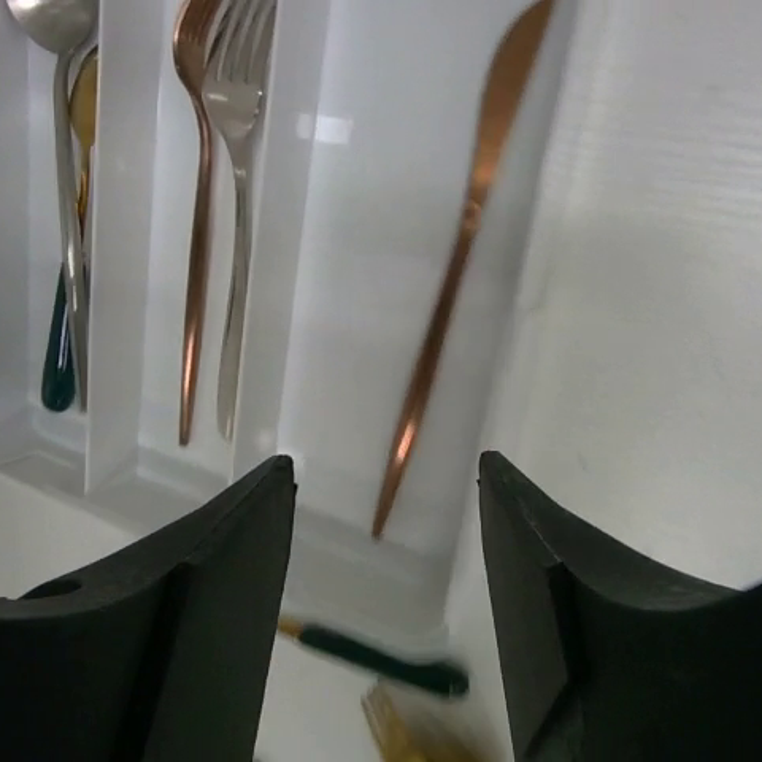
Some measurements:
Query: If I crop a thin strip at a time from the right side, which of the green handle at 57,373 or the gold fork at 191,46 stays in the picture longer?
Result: the green handle
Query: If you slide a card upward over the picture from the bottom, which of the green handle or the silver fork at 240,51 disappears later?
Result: the silver fork
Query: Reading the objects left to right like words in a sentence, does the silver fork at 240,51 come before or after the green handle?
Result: after
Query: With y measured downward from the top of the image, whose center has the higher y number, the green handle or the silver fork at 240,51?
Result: the green handle
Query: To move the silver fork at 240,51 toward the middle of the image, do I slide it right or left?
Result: right
